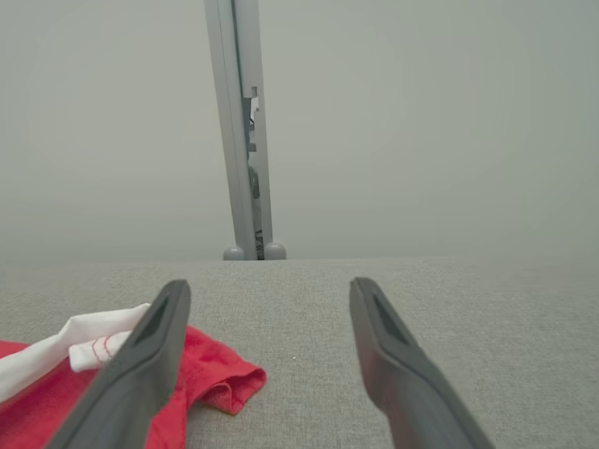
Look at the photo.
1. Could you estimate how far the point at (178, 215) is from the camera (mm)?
685 mm
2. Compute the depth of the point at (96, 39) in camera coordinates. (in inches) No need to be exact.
23 in
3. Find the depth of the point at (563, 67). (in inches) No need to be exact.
23 in
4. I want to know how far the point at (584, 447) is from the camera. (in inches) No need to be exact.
8 in
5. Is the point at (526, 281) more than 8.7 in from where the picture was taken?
yes
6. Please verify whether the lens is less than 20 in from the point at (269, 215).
no
